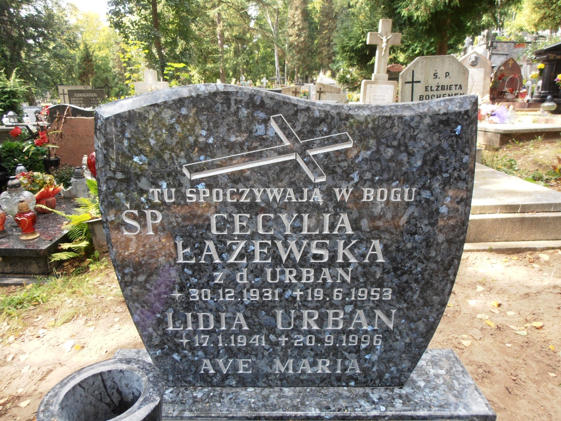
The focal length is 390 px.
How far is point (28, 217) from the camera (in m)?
2.019
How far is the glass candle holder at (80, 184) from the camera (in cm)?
289.7
